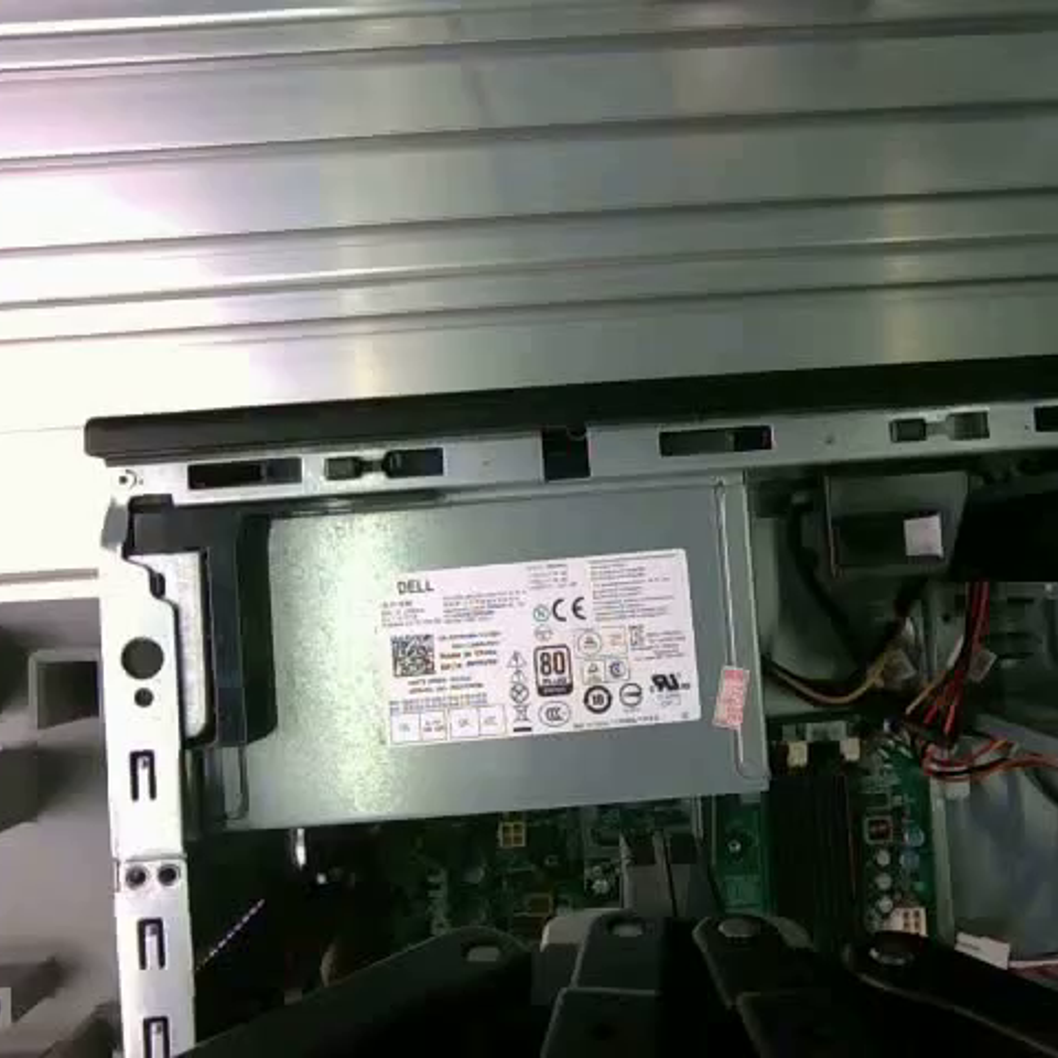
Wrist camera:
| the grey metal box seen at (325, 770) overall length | 12 centimeters |
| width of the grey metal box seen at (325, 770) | 8 centimeters |
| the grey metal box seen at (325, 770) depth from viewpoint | 21 centimeters |
